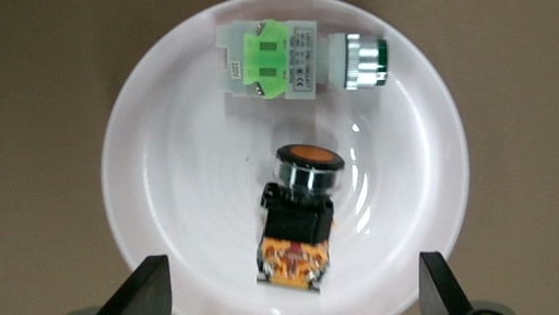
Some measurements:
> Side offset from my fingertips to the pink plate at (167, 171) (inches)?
2.9 inches to the left.
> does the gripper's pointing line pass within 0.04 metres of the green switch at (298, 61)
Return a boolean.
False
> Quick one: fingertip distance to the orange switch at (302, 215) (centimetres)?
4.7 centimetres.
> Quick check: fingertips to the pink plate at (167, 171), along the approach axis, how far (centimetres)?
6.9 centimetres.
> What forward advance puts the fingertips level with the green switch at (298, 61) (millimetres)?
47 millimetres.
